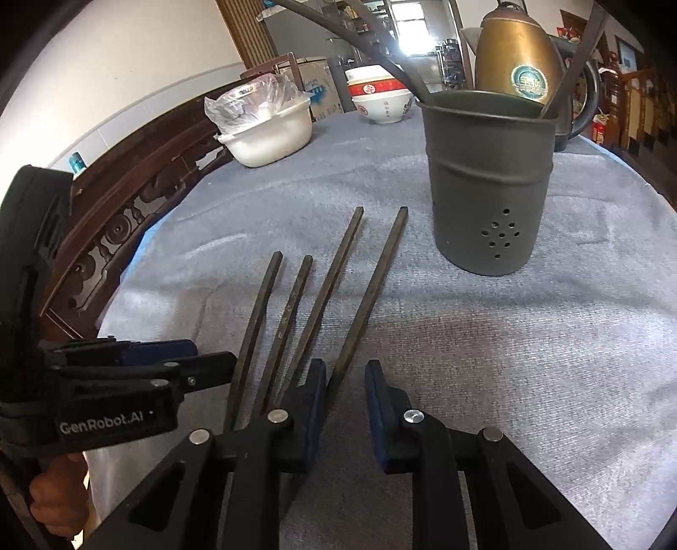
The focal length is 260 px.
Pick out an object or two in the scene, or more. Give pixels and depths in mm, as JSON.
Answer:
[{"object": "grey perforated utensil holder", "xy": [490, 190], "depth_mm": 103}]

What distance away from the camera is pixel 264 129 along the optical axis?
33.8cm

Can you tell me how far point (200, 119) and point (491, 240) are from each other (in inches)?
26.77

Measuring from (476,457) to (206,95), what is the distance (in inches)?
30.58

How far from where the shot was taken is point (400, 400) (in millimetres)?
92

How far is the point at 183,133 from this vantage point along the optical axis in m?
0.426

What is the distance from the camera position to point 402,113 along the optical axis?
0.375 meters

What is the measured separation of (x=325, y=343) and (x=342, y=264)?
0.207 feet

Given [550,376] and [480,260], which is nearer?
[550,376]

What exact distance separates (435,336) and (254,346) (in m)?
0.112

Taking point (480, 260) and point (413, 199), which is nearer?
point (480, 260)

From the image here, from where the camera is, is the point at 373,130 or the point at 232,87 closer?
the point at 373,130

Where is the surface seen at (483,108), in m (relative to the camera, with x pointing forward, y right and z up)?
(0.118, 0.092, 0.124)

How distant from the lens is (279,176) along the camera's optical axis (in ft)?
1.125

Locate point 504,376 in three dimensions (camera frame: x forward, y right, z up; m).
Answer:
(0.109, 0.082, -0.039)

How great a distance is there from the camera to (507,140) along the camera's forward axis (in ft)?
0.259

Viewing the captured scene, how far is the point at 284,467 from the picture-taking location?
64 mm

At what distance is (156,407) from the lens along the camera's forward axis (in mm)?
69
